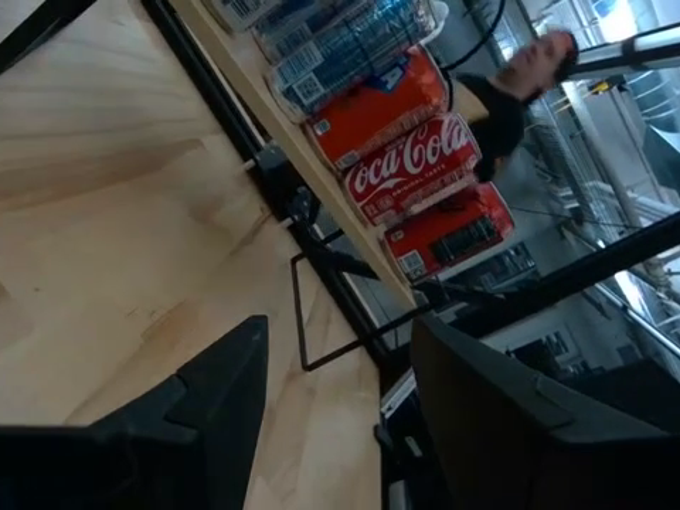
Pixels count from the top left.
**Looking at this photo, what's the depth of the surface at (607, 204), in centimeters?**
That's 434.0 centimeters.

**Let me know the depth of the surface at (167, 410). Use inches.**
Around 2.4 inches.

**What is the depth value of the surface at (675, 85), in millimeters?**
3596 millimeters, roughly.

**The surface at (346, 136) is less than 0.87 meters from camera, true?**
Yes.

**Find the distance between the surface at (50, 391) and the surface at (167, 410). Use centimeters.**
Roughly 21.6 centimeters.

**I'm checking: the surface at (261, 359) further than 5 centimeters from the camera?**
Yes.

